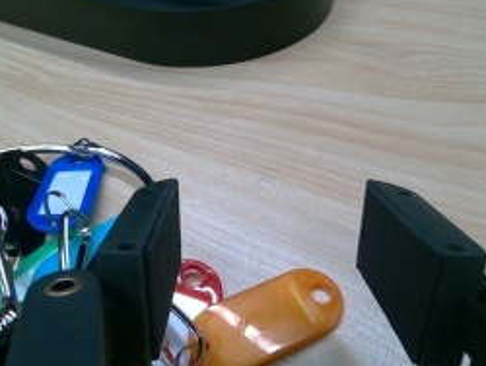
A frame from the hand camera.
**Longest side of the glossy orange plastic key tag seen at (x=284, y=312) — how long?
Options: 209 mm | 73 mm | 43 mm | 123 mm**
43 mm

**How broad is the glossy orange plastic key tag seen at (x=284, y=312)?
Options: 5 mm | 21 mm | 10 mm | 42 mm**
21 mm

